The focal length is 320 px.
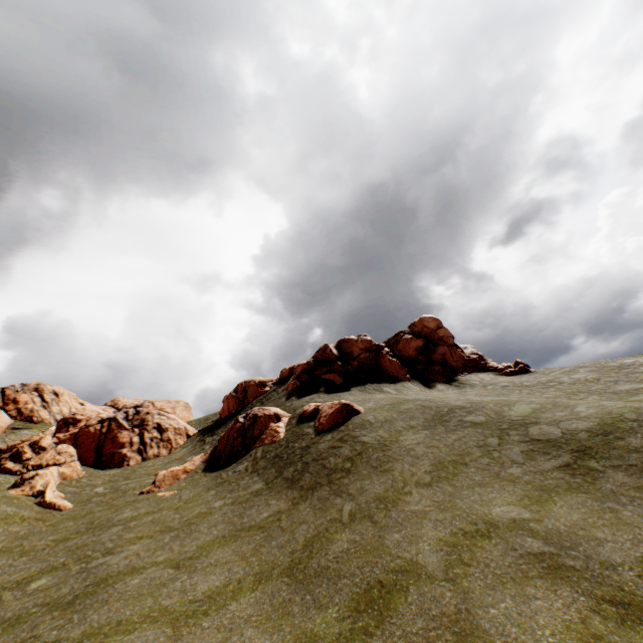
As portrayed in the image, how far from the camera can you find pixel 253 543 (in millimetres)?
11391

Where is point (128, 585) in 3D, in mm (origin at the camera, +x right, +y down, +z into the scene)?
(-6006, 8190, 9984)

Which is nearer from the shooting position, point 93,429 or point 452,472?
point 452,472

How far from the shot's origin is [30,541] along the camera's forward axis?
49.4ft

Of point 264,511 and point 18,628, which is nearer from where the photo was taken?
point 18,628

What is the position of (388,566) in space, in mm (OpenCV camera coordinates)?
(1773, 6492, 8531)

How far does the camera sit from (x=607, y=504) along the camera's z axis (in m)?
9.60

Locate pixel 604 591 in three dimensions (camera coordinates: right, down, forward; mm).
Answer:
(6093, 5811, 6926)

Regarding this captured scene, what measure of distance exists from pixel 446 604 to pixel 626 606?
3506 millimetres

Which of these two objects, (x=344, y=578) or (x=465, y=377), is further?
(x=465, y=377)

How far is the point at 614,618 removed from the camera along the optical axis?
630 cm

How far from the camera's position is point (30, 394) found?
168 feet

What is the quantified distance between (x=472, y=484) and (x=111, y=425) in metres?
32.3

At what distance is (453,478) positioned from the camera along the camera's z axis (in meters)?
12.4

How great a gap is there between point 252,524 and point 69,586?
6.03 meters

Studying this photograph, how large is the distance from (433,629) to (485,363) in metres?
33.3

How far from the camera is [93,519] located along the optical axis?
54.7ft

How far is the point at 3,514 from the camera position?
16.9 metres

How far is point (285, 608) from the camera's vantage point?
8.09 metres

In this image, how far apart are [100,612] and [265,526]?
17.1 feet

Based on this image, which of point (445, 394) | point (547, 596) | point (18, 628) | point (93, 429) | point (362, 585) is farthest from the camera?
point (93, 429)

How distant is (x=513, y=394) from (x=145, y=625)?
81.2ft

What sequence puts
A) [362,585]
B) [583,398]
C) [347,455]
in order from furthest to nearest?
1. [583,398]
2. [347,455]
3. [362,585]
